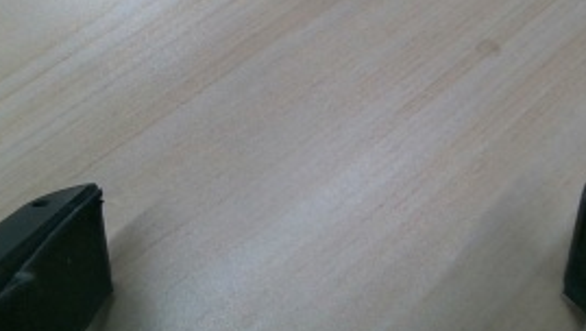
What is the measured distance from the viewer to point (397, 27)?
130 millimetres

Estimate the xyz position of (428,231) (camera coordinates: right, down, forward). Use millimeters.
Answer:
(30, 15, 104)

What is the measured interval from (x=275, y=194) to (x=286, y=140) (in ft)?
0.047

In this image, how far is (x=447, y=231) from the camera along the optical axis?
4.09 inches

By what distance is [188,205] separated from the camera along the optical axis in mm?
106

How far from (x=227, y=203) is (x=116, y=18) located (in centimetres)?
6.4

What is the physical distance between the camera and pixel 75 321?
0.075 metres

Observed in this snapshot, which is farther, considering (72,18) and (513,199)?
(72,18)

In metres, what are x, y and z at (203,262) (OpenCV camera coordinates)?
(-0.019, 0.021, 0.100)

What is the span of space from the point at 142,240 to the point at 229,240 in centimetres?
1.9

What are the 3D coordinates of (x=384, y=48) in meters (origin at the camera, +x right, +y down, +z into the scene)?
(0.024, -0.031, 0.126)

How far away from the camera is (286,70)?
0.123 m

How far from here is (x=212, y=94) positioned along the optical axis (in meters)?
0.119

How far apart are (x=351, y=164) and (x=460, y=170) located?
2.5 centimetres

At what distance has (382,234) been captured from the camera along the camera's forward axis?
0.339 ft

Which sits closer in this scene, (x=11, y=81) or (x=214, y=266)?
(x=214, y=266)

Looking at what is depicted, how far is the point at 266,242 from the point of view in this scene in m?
0.102

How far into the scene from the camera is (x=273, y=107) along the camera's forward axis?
0.386 ft

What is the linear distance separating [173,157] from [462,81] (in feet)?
0.247
